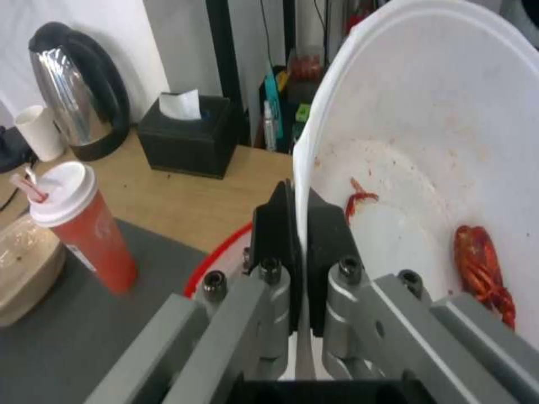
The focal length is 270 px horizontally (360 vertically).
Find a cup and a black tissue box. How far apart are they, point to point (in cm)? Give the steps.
Cup: at (34, 122), depth: about 68.8 cm
Black tissue box: at (197, 147), depth: about 60.9 cm
Difference in the image plane: about 44.1 cm
Depth difference = 68.8 - 60.9 = 7.9 cm
Total distance = sqrt(difference in the image plane^2 + depth difference^2) = sqrt(44.1^2 + 7.9^2) = 44.8 cm
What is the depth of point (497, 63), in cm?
16.2
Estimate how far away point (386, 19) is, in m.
0.13
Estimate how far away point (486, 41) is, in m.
0.16
